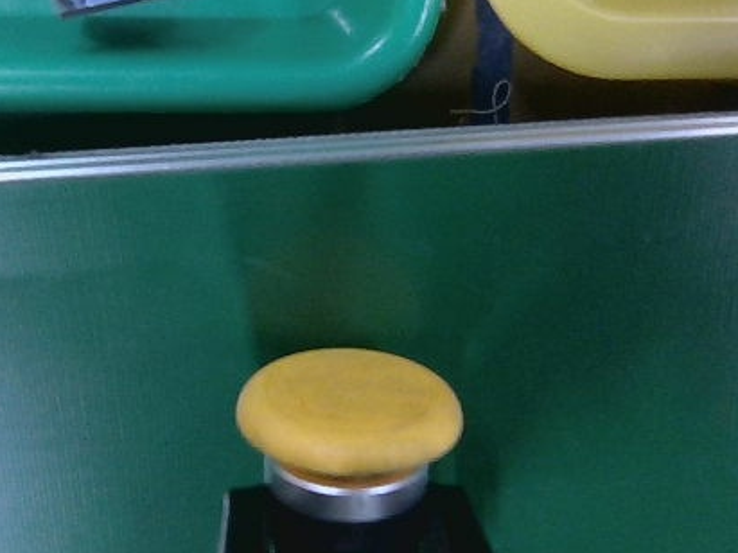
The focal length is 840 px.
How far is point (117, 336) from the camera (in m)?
0.158
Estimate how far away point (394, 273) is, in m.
0.157
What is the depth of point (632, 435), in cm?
16.6
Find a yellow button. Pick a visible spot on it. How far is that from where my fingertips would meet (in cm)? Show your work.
Where the fingertips would meet: at (345, 539), depth ≈ 16.0 cm
Yellow button: at (345, 417), depth ≈ 14.1 cm
Ahead = object depth - fingertip depth = 14.1 - 16.0 = -1.9 cm
Right of the fingertips ≈ -0.1 cm
Down from the fingertips ≈ -2.7 cm
Distance = √(ahead² + right² + down²) = √((-1.9)² + (-0.1)² + (-2.7)²) = 3.3 cm
